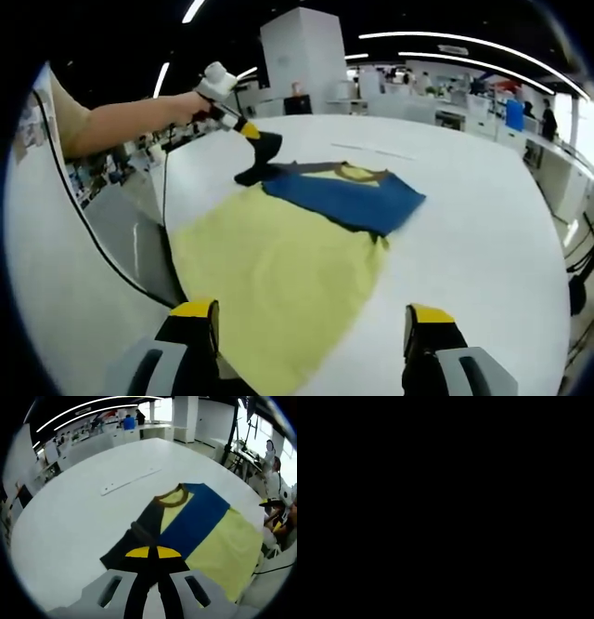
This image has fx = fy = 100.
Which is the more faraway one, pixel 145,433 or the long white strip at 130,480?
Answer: pixel 145,433
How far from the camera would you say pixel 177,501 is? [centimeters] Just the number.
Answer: 31.5
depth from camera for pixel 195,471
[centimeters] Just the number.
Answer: 45.1
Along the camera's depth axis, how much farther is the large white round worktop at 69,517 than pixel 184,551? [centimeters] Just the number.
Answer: 7.7
